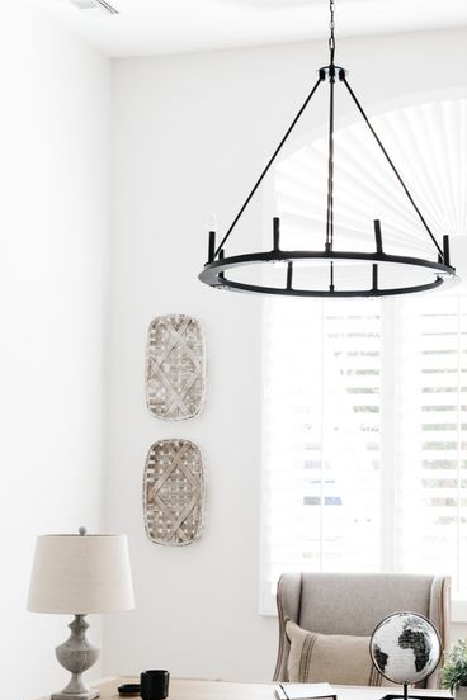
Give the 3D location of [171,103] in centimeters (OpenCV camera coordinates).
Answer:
(-31, -126, 683)

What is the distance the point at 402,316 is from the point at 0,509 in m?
2.12

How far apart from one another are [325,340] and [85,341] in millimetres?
1204

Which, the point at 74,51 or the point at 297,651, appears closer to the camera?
the point at 297,651

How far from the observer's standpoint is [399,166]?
645 centimetres

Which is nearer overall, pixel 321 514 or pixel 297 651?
pixel 297 651

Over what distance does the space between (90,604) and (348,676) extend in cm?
104

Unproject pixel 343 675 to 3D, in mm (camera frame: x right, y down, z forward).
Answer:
(363, 1074, 4229)

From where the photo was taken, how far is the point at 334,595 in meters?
4.48

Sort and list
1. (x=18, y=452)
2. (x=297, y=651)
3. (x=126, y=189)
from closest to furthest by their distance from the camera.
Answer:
(x=297, y=651), (x=18, y=452), (x=126, y=189)

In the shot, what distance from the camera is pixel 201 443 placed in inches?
259

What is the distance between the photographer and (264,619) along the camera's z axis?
6.36 meters

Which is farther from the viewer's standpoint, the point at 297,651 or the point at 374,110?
the point at 374,110

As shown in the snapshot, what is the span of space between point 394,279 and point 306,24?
1.32m

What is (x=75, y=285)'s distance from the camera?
649 cm

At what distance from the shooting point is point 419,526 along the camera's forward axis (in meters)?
6.14

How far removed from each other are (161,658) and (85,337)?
167 centimetres

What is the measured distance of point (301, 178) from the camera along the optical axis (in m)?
6.62

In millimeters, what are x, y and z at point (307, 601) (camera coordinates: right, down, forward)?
(260, 882, 4505)

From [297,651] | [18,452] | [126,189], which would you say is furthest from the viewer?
[126,189]

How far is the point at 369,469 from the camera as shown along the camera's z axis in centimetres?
626

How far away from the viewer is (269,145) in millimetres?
6617

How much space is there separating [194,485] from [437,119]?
2149mm
